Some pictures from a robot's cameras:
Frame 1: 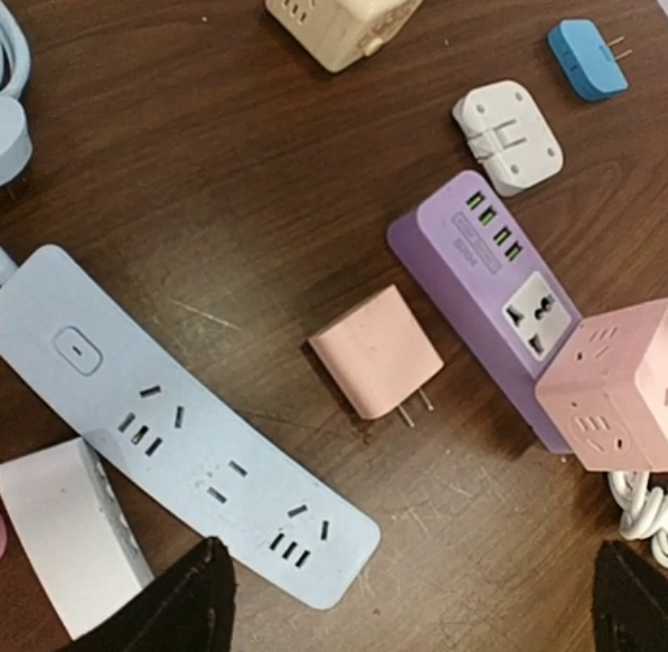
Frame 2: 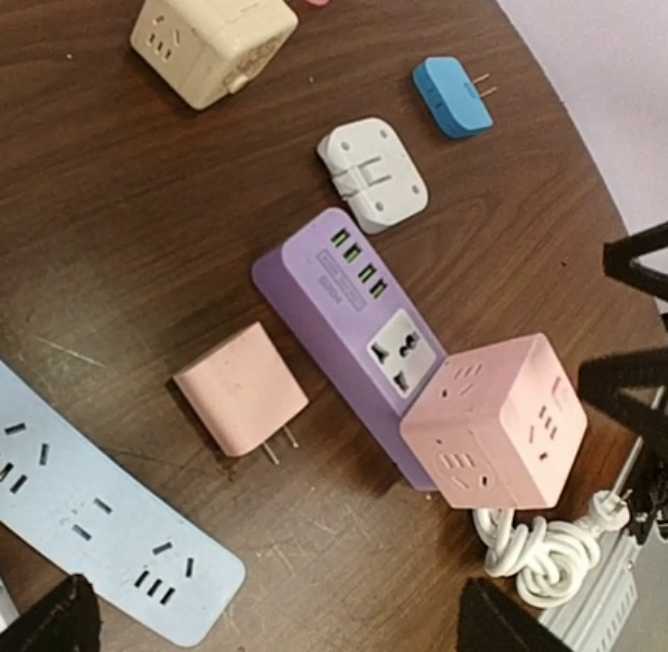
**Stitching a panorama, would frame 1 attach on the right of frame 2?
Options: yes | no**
no

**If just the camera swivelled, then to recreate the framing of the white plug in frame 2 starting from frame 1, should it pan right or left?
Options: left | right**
right

